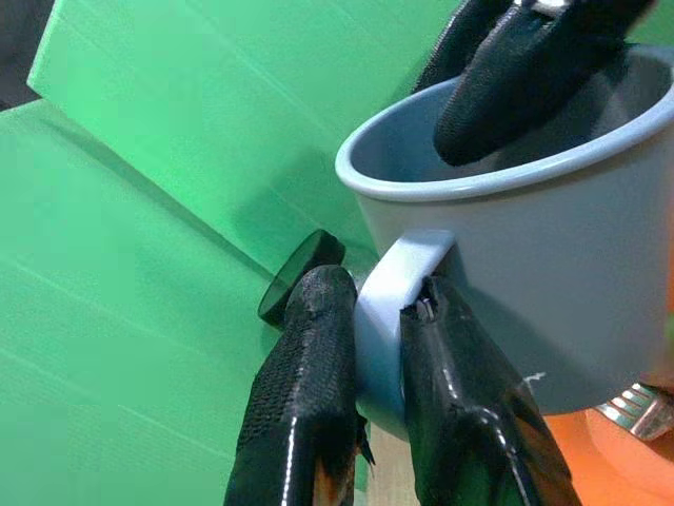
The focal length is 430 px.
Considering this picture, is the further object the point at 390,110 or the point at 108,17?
the point at 108,17

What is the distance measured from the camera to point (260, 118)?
0.38 meters

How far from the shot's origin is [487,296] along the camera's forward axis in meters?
0.09

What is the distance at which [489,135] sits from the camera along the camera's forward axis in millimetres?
125

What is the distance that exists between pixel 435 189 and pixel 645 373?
0.09 meters

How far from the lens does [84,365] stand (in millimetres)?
299

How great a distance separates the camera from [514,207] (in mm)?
79

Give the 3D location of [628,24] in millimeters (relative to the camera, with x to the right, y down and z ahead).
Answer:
(67, -53, 98)

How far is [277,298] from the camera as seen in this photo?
1.107 feet

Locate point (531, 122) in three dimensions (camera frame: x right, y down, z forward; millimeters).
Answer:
(55, -38, 123)

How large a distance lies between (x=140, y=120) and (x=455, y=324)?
413 millimetres

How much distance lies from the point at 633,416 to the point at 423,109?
172mm

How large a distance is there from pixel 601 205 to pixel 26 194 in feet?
1.39

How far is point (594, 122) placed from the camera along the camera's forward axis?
0.12 m

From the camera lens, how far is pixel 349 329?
70 millimetres

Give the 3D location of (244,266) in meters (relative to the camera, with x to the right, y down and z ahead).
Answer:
(-0.099, 0.014, 0.442)

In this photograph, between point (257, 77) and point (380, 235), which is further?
point (257, 77)

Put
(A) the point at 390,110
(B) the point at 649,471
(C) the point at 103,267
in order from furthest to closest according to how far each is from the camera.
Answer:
(C) the point at 103,267 → (B) the point at 649,471 → (A) the point at 390,110

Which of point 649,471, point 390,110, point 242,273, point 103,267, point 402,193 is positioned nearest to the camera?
point 402,193

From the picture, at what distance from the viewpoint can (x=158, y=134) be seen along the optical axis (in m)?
0.40

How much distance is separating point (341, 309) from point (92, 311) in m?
0.32

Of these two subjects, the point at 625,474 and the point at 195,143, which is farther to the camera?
the point at 195,143

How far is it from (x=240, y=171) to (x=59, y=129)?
0.19 meters
